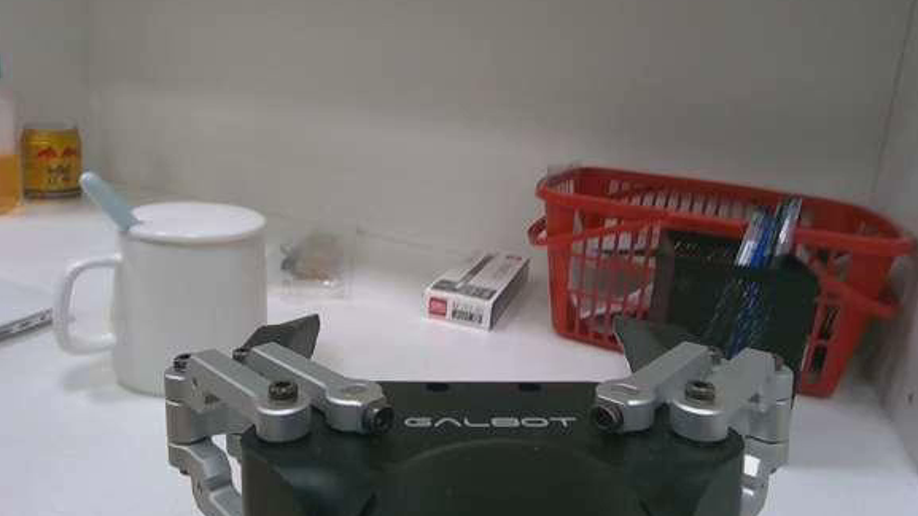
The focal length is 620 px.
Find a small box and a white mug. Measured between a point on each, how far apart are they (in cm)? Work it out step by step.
Small box: at (471, 292), depth ≈ 49.2 cm
White mug: at (188, 266), depth ≈ 33.8 cm
Offset in the image plane ≈ 16.8 cm
Depth offset = 49.2 − 33.8 = 15.4 cm
Distance = √(offset in the image plane² + depth offset²) = √(16.8² + 15.4²) = 22.8 cm
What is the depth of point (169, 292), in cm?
33.8
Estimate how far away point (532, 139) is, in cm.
62.7
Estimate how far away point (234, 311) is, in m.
0.357
